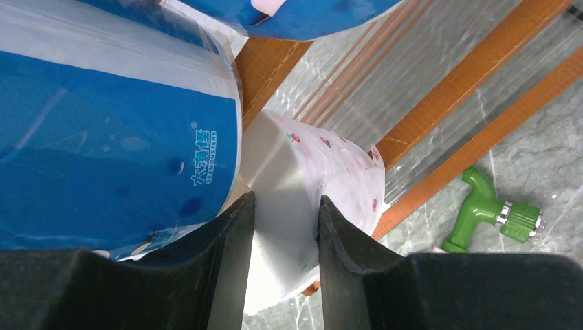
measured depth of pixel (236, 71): 11.9 centimetres
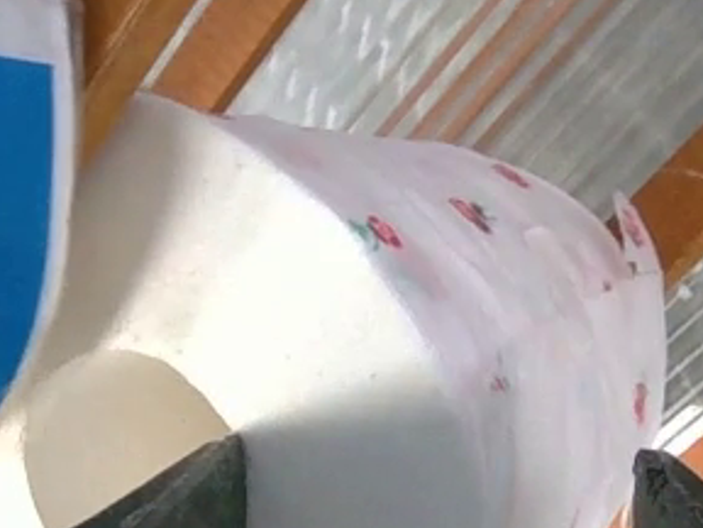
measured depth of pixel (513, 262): 16.7 centimetres
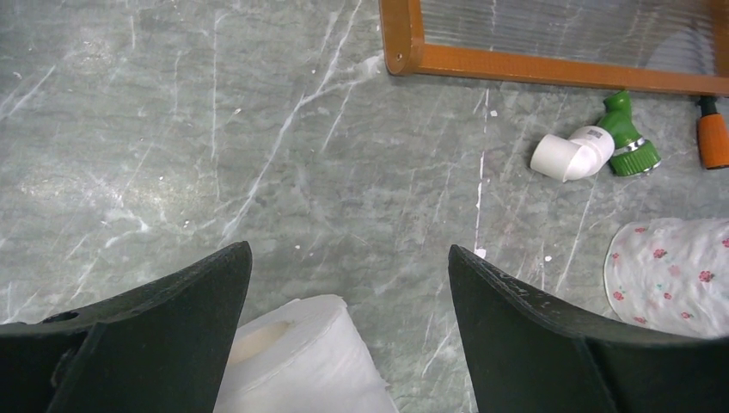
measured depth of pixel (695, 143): 45.0 centimetres
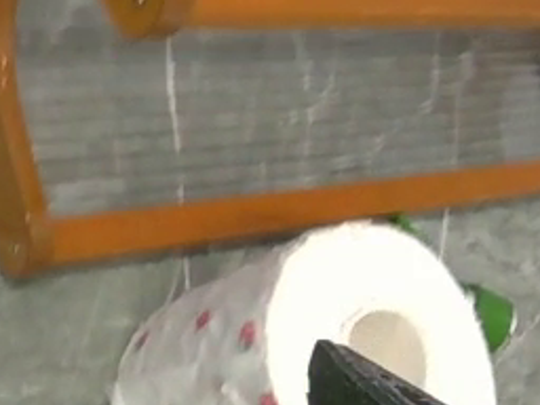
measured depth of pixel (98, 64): 46.1 centimetres
